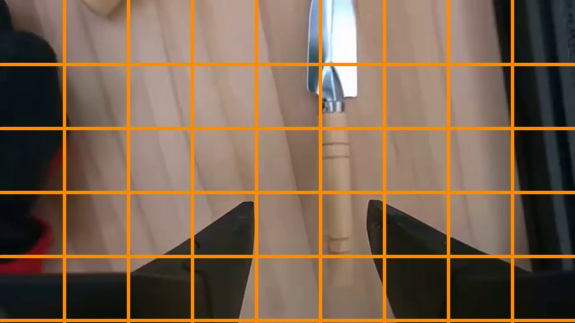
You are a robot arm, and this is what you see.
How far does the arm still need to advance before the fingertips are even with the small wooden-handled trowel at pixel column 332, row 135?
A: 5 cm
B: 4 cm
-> A
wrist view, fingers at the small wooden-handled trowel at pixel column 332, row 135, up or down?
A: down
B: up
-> B
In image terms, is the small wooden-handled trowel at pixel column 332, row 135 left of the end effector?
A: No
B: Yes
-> A
